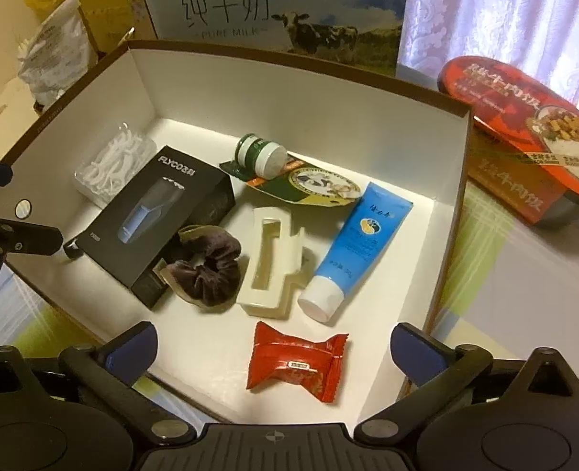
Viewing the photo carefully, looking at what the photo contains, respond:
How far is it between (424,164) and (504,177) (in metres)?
0.081

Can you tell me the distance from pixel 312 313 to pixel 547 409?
0.212 meters

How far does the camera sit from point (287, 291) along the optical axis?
26.2 centimetres

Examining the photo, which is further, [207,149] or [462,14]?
[462,14]

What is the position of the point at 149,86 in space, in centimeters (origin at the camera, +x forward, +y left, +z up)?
(35.9, 15.7, 17.0)

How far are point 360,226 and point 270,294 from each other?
9.7 centimetres

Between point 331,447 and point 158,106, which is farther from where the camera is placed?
point 158,106

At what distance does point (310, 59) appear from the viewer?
25.6cm

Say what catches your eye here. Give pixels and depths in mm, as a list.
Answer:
- shaver box [161,220]: 270 mm
- worktop [509,271]: 276 mm
- open sorting box [456,193]: 194 mm
- lidded meal bowl [538,143]: 236 mm

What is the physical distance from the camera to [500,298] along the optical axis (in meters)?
0.264

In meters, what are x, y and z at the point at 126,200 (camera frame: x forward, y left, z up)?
(0.283, 0.140, 0.030)

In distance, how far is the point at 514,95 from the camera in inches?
10.46

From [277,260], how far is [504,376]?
0.200 m

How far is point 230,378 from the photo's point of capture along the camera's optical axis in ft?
0.809

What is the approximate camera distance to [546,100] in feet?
0.861

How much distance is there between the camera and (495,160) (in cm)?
27.5

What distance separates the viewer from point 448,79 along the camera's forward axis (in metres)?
0.279

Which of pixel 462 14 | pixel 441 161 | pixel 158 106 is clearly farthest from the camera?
pixel 462 14
